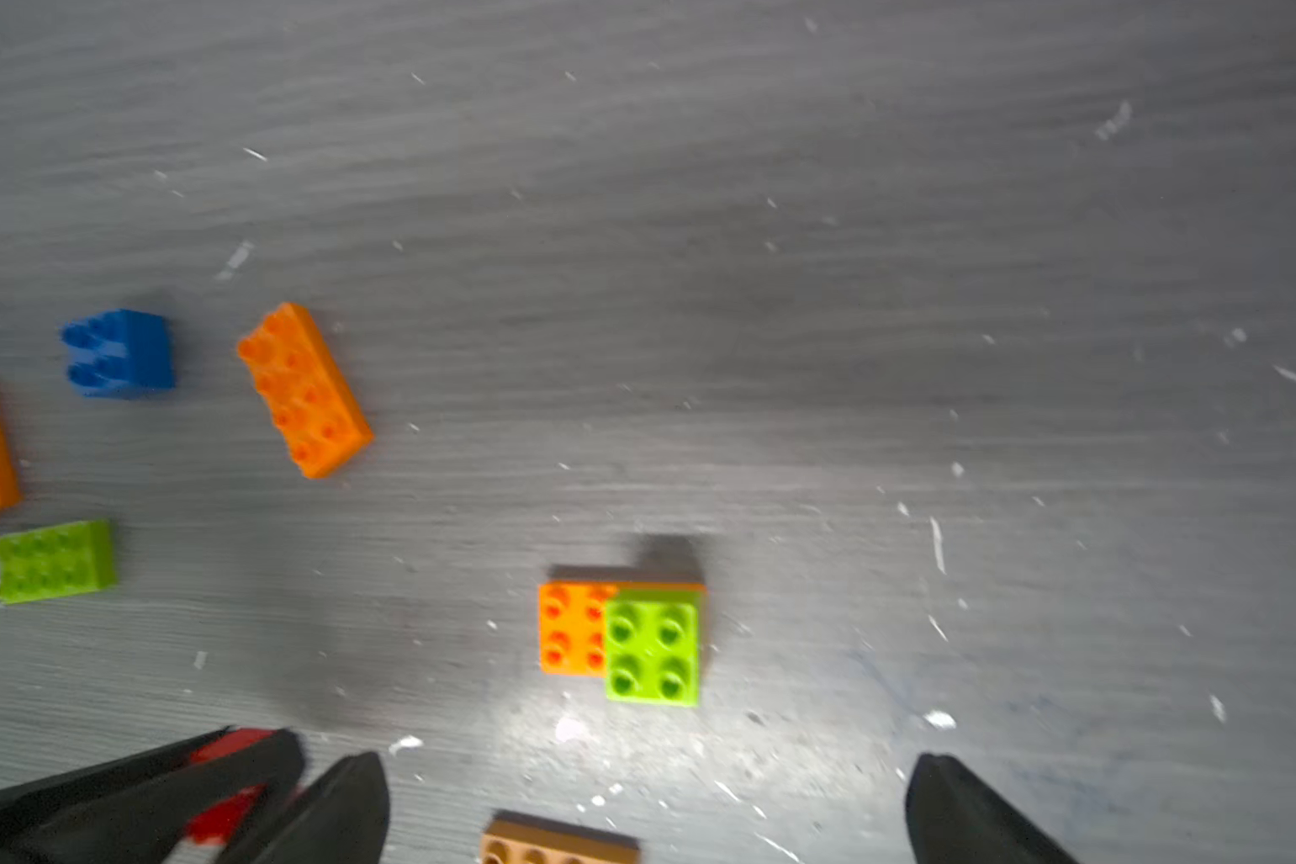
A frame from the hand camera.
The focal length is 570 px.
Question: Say how far the green oblong brick near (53, 559) is from the blue brick near (118, 353).
Answer: about 11.1 centimeters

Question: Any idea how wide the orange oblong brick near (305, 389) is?
Answer: about 3.5 centimeters

Question: hey which is further back, the green square brick near (654, 646) or the blue brick near (118, 353)
Answer: the blue brick

Question: longest dimension the orange oblong brick near (305, 389)
Answer: about 6.6 centimeters

Question: Where along the depth axis is the orange base brick near (570, 629), counting from the camera?
Answer: about 21.3 centimeters

